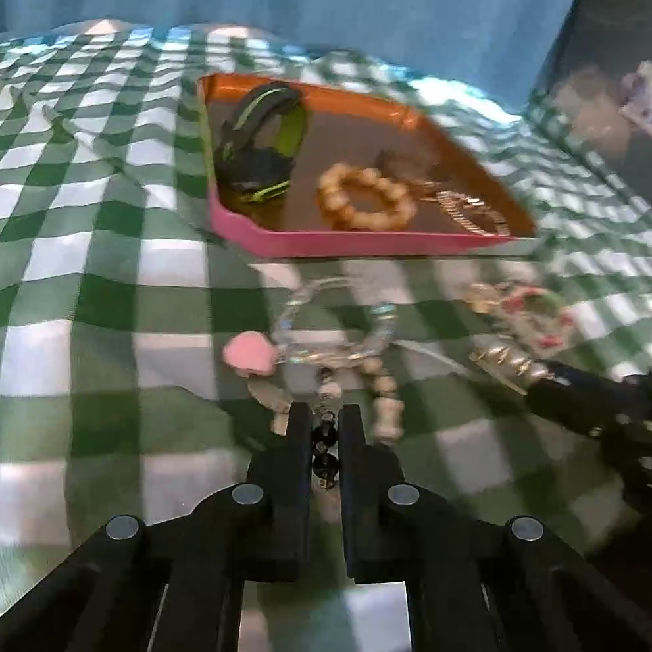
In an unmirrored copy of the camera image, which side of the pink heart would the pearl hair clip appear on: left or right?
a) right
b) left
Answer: a
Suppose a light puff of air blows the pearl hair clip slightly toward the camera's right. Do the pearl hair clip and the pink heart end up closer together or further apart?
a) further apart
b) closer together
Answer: a
